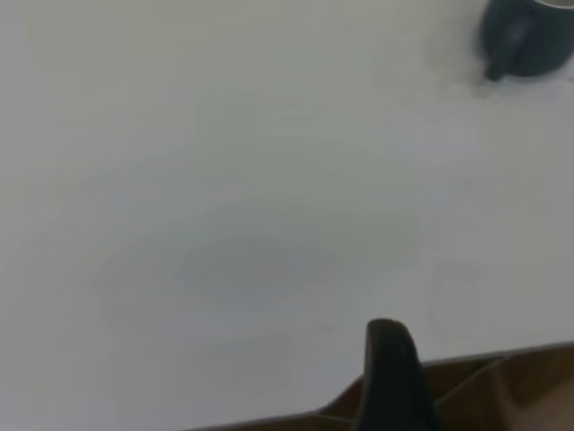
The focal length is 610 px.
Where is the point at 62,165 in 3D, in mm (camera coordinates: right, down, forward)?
(-190, -42, 519)

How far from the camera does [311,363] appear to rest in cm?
45.4

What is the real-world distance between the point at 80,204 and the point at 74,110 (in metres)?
0.09

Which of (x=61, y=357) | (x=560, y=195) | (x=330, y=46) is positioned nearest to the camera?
(x=61, y=357)

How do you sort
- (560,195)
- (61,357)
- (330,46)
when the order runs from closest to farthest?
1. (61,357)
2. (560,195)
3. (330,46)

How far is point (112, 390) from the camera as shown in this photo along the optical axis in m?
0.44

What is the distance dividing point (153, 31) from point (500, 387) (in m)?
1.21

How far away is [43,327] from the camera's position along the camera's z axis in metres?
0.46

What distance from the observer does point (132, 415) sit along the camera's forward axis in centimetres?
43.7

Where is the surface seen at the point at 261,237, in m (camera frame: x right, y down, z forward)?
(-0.021, 0.018, 0.495)

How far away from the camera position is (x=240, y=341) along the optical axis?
460 mm

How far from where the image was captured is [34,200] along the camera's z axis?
50.6 cm

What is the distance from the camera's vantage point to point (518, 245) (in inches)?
19.44

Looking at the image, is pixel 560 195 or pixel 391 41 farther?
pixel 391 41

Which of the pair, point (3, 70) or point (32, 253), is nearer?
point (32, 253)

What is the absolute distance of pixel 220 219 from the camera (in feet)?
1.64

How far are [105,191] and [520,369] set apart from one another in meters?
1.24

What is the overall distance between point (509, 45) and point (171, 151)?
0.29m

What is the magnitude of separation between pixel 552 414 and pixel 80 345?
127.8 centimetres

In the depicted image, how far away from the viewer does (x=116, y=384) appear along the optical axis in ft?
1.46

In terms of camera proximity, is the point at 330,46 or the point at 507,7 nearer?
the point at 507,7

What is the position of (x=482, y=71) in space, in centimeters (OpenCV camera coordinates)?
(17.8, -13.1, 56.3)

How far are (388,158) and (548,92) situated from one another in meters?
0.16
